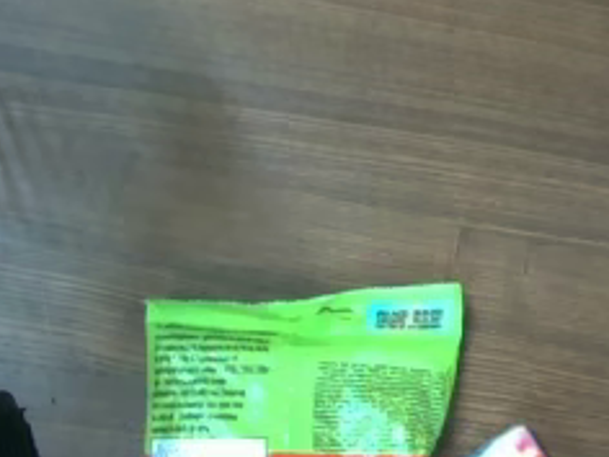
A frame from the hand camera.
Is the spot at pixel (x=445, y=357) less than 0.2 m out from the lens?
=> No
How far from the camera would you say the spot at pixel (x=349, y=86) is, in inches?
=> 17.3 in
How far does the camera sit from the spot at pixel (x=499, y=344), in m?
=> 0.409 m
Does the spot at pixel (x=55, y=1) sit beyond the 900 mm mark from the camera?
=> No
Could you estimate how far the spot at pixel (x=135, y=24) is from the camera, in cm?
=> 44.7 cm
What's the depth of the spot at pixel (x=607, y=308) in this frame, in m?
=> 0.414 m
